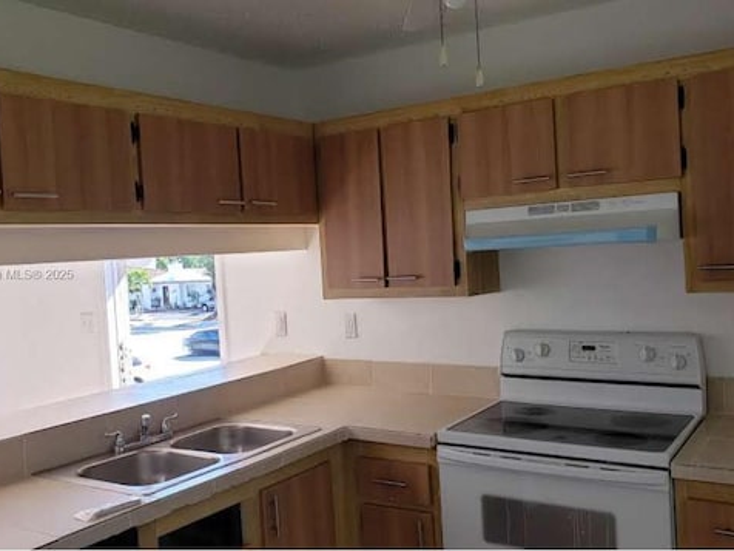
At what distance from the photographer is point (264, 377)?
3262 millimetres

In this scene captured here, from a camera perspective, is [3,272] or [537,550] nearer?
[537,550]

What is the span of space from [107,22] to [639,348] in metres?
2.40

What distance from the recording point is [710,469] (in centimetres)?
212

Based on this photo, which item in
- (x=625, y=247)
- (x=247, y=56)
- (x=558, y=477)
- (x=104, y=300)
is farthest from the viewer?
(x=104, y=300)

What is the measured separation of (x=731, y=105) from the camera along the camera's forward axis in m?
2.34

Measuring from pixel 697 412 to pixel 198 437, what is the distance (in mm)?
1852

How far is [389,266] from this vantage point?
304 centimetres

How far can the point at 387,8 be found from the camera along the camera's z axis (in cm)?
278

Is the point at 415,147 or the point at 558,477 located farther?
the point at 415,147

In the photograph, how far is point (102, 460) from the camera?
250 centimetres

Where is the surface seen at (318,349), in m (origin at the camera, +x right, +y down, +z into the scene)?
(-0.24, 0.36, 3.61)

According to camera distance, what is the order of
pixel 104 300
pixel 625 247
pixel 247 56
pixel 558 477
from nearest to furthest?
pixel 558 477 → pixel 625 247 → pixel 247 56 → pixel 104 300

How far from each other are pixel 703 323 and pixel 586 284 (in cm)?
45

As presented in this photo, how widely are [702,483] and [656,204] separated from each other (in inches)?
35.7

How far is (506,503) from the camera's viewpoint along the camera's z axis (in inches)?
98.0

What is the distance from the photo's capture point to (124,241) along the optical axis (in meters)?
2.83

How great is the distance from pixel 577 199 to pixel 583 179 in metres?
0.07

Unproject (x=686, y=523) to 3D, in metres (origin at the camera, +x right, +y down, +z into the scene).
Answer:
(0.96, 0.74, 2.19)

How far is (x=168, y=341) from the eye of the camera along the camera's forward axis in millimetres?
4167

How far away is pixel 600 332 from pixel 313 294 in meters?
1.38

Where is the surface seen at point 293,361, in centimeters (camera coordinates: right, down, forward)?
(-35, 41, 347)

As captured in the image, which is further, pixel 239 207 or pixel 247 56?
pixel 247 56
